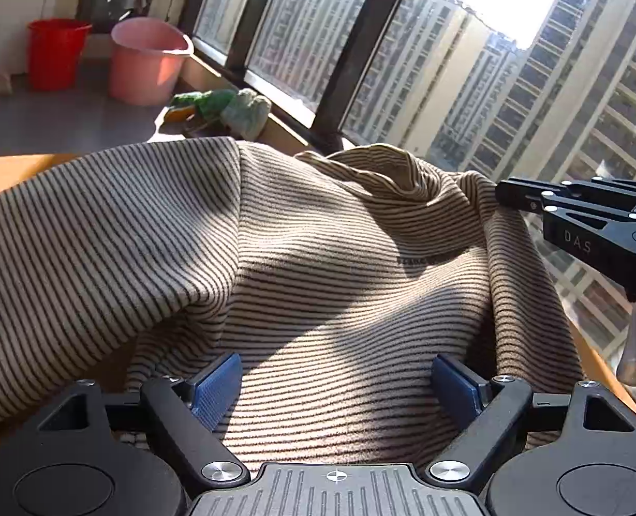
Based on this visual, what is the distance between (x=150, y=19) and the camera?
158.7 cm

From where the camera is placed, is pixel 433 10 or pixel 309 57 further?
pixel 309 57

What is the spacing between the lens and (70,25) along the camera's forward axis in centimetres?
138.2

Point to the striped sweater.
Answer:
(334, 286)

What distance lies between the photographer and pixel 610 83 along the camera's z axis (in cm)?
67.1

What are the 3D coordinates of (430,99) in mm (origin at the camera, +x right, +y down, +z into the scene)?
(336, -483, 1063)

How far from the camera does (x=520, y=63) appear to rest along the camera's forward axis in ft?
2.757

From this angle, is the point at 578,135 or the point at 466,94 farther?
the point at 466,94

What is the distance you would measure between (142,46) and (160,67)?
0.330 m

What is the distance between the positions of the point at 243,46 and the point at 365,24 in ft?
2.438

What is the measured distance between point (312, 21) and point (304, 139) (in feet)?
1.757

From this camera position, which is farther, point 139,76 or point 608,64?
point 139,76

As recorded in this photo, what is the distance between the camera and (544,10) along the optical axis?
739 mm

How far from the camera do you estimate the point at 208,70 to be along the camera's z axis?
1.621m

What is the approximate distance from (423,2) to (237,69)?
3.101 ft

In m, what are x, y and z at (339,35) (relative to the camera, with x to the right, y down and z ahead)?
(0.069, -0.807, 1.225)

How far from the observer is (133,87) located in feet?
4.833

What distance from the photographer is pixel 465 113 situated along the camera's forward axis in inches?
39.23
